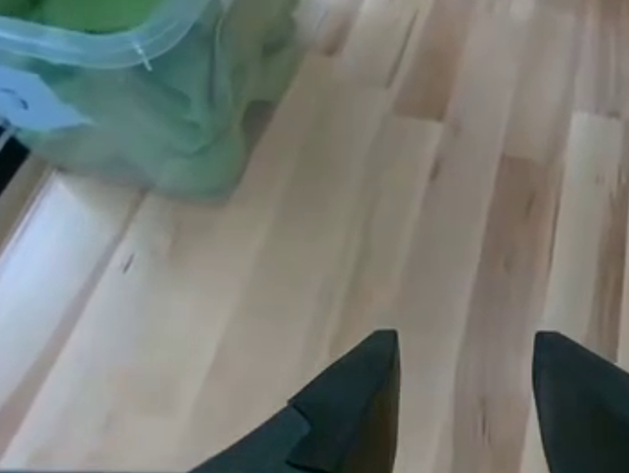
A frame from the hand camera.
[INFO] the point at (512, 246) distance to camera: 350 mm
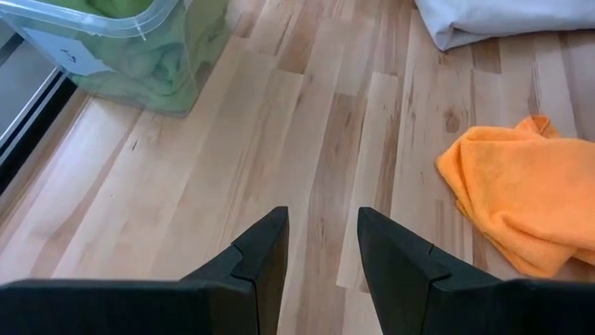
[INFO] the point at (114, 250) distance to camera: 297 mm
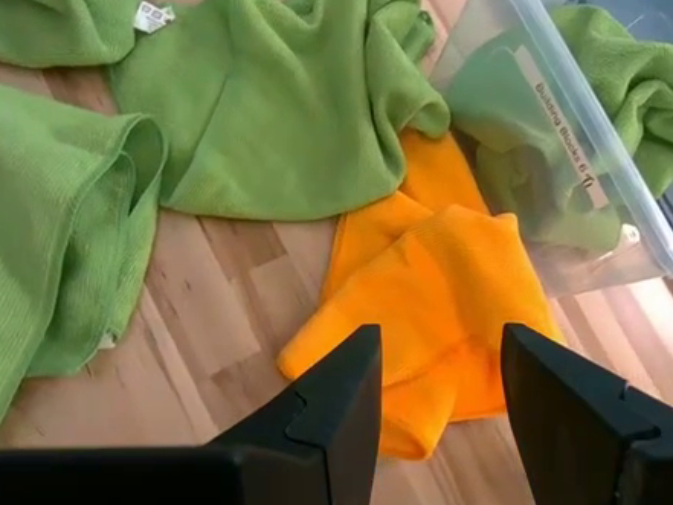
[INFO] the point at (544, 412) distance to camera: 77 mm
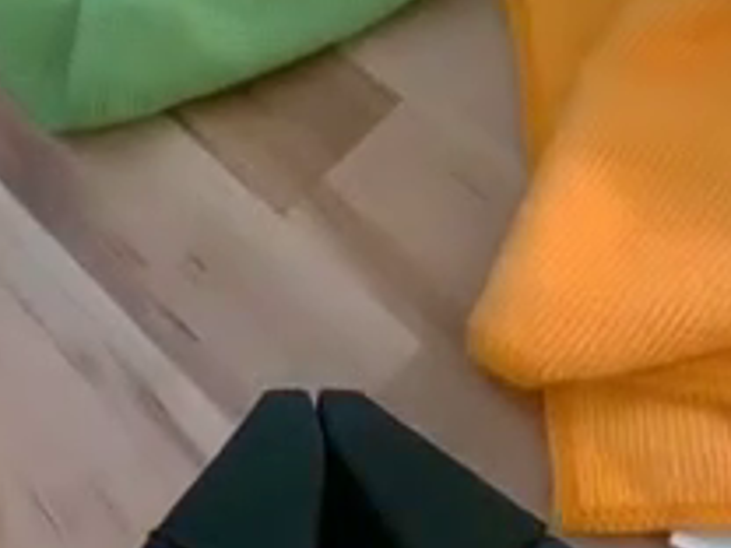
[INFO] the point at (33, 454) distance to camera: 270 mm
